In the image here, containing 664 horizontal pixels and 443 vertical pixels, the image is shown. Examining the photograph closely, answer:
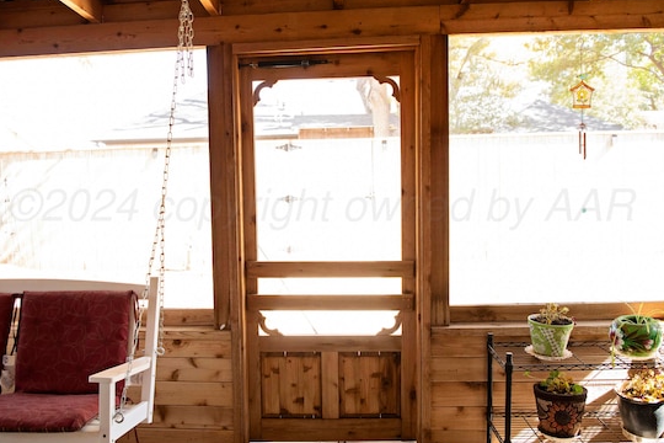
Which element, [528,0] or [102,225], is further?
[102,225]

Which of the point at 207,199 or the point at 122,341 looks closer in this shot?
the point at 122,341

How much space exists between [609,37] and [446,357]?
245 cm

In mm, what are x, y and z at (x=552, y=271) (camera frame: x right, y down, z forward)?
(1262, 284, 2778)

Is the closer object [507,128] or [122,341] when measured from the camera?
[122,341]

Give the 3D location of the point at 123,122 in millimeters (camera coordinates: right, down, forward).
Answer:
(-1512, -718, 3423)

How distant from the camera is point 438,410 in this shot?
8.59ft

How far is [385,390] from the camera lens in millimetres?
2737

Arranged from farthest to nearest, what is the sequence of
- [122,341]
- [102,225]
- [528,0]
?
1. [102,225]
2. [528,0]
3. [122,341]

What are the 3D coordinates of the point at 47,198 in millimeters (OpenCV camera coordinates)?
(-1804, -145, 2993)

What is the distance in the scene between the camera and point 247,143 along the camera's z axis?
8.73 feet

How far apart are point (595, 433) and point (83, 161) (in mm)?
3370

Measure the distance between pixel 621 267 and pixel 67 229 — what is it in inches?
132

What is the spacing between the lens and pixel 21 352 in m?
2.15

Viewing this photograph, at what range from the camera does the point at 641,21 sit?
2.49 meters

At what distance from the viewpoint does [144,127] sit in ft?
11.1

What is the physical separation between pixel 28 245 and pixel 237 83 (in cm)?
172

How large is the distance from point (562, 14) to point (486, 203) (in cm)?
107

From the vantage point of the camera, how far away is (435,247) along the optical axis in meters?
2.59

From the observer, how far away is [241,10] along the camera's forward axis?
101 inches

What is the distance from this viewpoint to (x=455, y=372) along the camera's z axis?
260 centimetres

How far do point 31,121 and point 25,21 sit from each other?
2957mm

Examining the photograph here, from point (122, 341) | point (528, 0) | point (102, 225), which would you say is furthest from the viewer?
point (102, 225)
